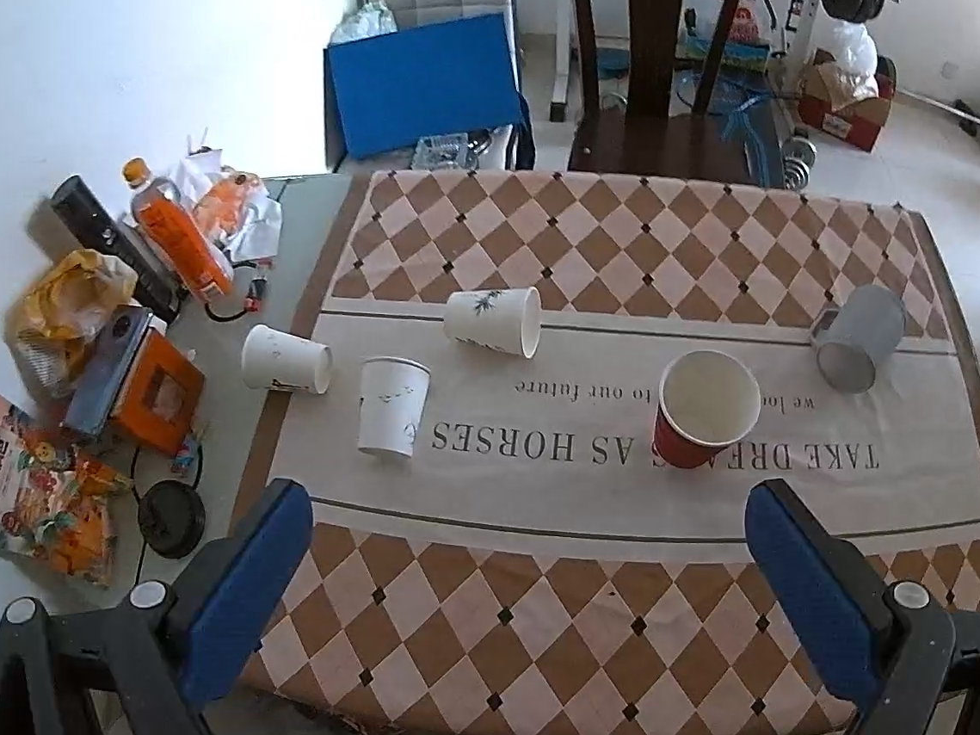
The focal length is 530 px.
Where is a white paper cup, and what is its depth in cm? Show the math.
Pixel: (490, 317)
Endpoints: (492, 289), (492, 348)
Apparent span = 348 − 289 = 59 px
Real span ≈ 6.0 cm
Depth = focal length × real span / apparent span = 530 × 6.0 / 59 = 53.9 cm
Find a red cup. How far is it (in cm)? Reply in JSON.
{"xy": [710, 395], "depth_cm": 45.7}
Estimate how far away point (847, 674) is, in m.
0.063
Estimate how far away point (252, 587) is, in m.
0.083
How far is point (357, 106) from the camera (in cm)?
112.2
